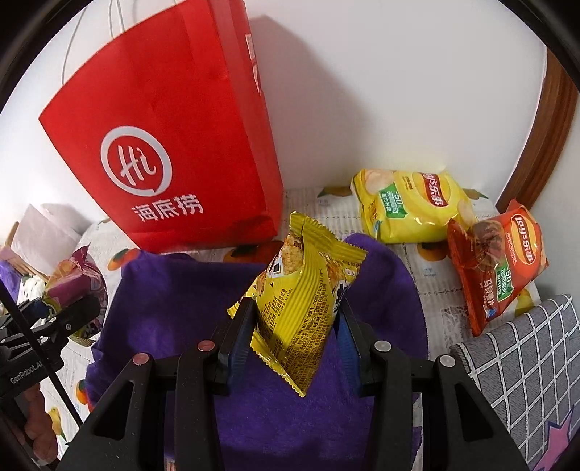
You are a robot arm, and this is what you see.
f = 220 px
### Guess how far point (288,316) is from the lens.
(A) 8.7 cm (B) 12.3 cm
A

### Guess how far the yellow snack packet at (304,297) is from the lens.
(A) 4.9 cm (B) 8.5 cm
B

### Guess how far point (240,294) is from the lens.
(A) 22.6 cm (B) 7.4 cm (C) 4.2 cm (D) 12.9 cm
A

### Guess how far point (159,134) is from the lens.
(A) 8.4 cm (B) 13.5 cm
B

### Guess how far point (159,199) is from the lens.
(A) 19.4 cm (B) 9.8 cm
A

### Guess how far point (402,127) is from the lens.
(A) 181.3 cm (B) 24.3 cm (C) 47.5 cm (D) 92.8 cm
B

